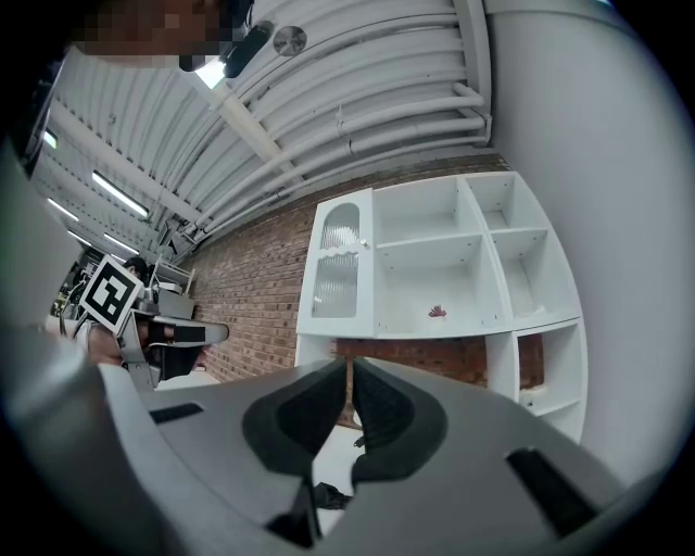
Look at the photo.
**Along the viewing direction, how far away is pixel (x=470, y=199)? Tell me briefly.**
I'd estimate 0.53 metres.

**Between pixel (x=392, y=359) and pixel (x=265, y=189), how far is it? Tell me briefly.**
It's about 1.78 metres.

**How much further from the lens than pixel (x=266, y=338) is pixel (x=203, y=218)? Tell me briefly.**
0.69 metres more distance.

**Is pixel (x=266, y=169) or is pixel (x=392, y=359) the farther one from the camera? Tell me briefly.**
It would be pixel (x=266, y=169).

